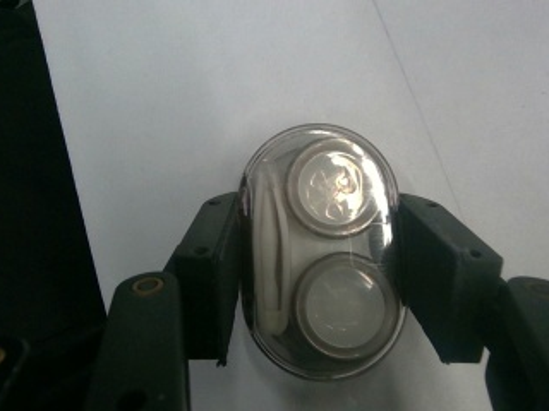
1. is point 249,254 nearer to camera compared to point 222,91
yes
2. Does point 429,208 or point 452,119 sit farther from the camera?
I think point 452,119.
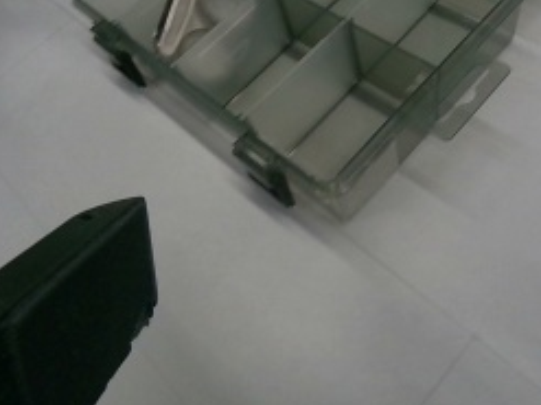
3. is the shiny clip located at 187,5 nearer to camera compared to point 95,268
no
4. Does point 524,327 or point 84,206 sit farther from the camera?
I think point 84,206.
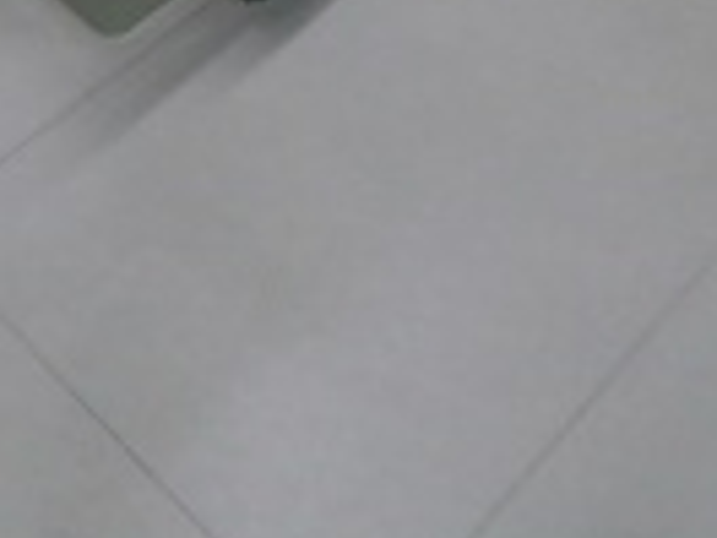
5. is point 594,442 nearer to camera compared to point 535,29
yes
